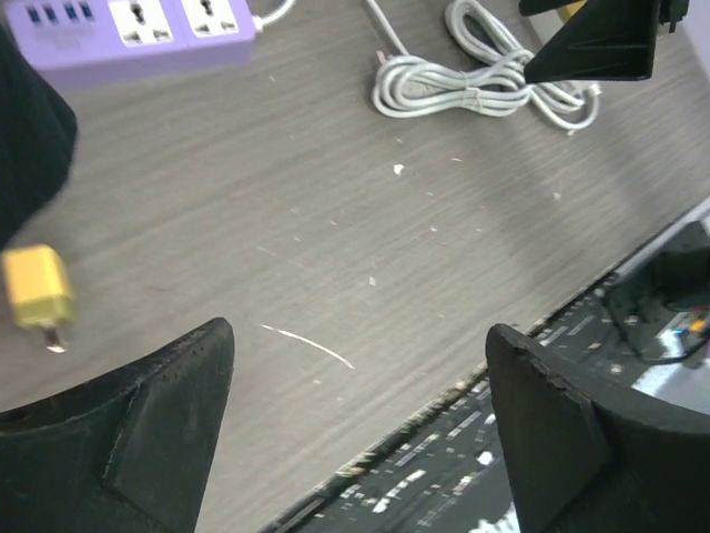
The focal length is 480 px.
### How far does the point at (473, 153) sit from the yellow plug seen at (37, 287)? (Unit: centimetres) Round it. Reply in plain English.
37 centimeters

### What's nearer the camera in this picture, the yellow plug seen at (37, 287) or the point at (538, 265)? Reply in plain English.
Going with the yellow plug seen at (37, 287).

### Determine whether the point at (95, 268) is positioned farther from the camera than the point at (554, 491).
Yes

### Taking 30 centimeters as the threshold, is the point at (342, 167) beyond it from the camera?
Yes

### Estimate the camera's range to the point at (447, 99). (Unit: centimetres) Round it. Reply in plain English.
It's roughly 44 centimeters from the lens.

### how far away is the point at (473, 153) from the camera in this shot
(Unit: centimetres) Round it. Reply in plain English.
I'd estimate 46 centimeters.

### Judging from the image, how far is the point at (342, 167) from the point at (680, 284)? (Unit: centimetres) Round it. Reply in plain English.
It comes to 37 centimeters.

